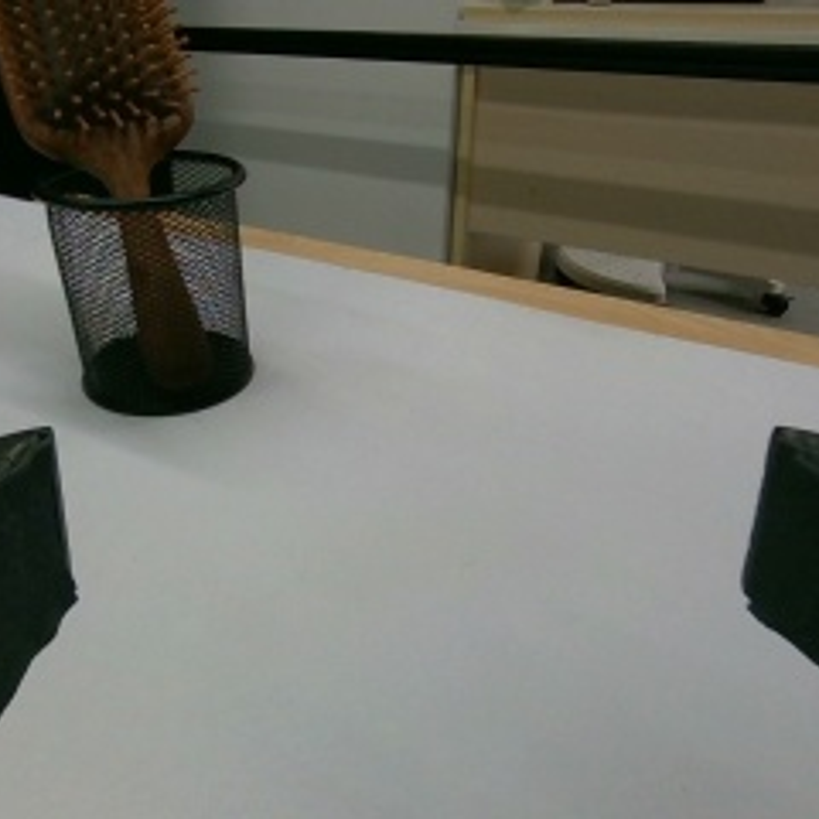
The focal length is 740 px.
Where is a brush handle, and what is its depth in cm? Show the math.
Location: (172, 339)
Opposite edges: (130, 213), (188, 388)
Apparent span = √((188 - 130)² + (388 - 213)²) = 184 px
Physical span ≈ 8.0 cm
Depth = focal length × physical span / apparent span = 740 × 8.0 / 184 = 32.2 cm
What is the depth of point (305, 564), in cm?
24.9
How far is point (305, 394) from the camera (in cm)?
35.2
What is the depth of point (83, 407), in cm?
34.3
